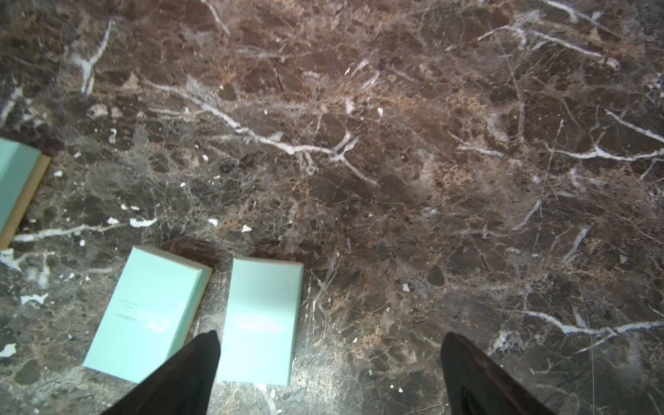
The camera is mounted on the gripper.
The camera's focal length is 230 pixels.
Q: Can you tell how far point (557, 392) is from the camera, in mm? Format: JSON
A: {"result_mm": 209}
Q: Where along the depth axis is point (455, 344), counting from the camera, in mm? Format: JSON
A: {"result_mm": 93}
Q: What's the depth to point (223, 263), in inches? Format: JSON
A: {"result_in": 7.8}
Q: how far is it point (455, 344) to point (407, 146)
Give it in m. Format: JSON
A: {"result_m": 0.175}
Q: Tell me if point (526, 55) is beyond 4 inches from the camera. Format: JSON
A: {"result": true}
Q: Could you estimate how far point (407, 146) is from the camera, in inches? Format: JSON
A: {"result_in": 8.9}
